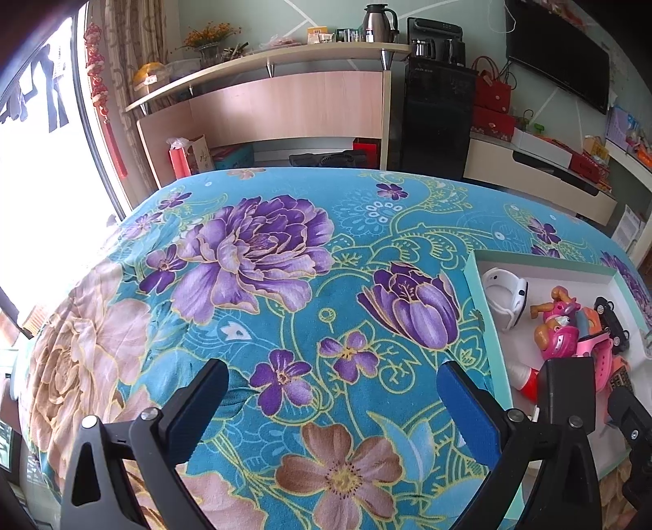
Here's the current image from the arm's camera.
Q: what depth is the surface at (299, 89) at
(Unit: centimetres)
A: 101.6 centimetres
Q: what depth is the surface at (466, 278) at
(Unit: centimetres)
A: 22.1 centimetres
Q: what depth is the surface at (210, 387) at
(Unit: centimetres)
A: 9.0 centimetres
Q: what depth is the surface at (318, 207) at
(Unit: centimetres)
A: 30.4 centimetres
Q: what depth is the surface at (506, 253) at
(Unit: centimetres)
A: 20.3 centimetres
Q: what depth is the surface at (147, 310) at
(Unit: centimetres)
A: 20.8 centimetres
